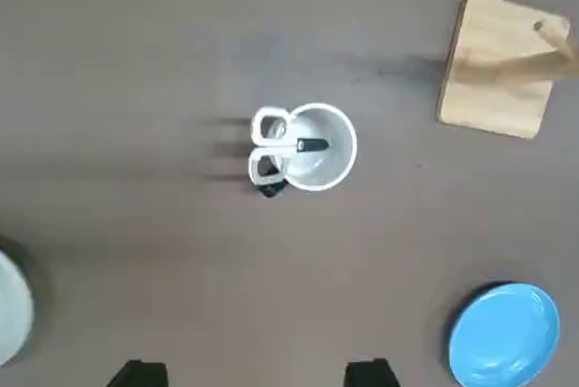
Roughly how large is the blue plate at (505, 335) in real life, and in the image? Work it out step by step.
Actual size ≈ 19.8 cm
Opposite edges: (459, 382), (547, 295)
Apparent size = √((547 - 459)² + (382 - 295)²) = 124 px
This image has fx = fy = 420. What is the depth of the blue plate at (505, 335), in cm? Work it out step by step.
Depth = focal length × actual size / apparent size = 420 × 19.8 / 124 = 67.1 cm
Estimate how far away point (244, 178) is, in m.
0.544
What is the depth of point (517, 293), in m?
0.653
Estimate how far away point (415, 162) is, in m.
0.581
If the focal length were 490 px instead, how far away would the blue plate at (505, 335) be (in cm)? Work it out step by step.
Depth = focal length × actual size / apparent size = 490 × 19.8 / 124 = 78.2 cm
